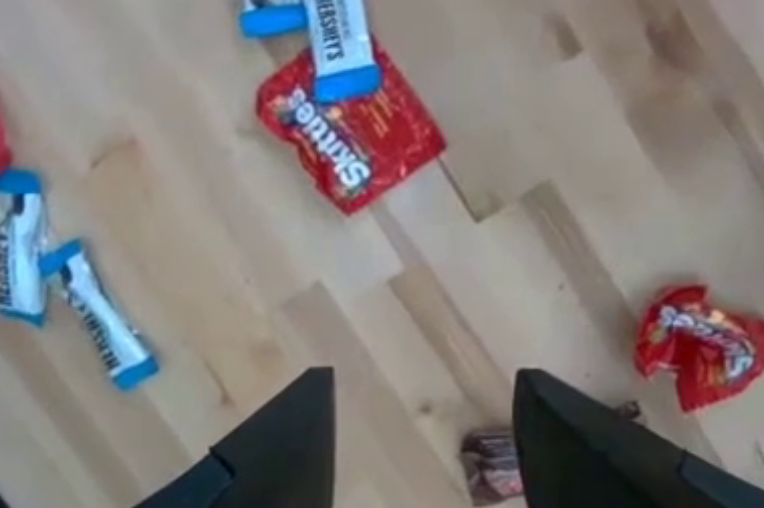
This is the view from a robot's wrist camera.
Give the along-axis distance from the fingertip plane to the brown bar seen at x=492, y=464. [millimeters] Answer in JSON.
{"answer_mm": 199}

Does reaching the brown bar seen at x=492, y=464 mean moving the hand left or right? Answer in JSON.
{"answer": "right"}

